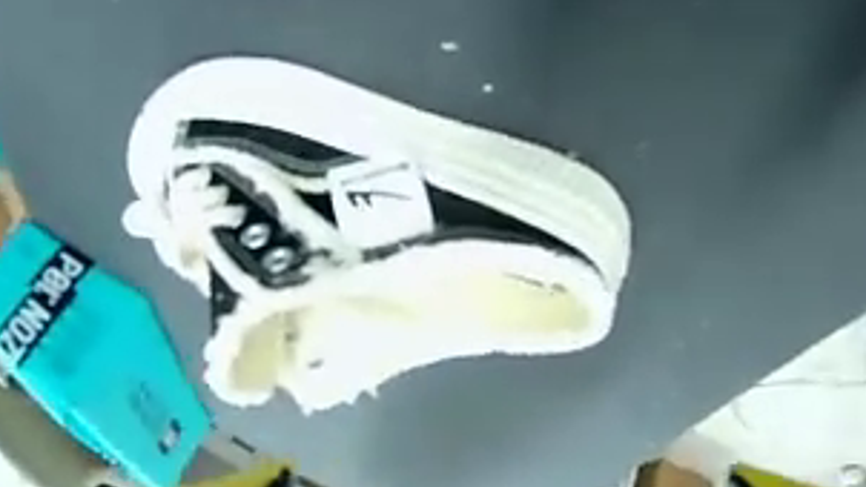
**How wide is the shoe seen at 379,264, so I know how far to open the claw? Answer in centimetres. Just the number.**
13

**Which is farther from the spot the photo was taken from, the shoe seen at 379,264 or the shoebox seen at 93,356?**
shoebox

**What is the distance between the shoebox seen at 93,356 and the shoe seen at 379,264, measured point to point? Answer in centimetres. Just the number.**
47

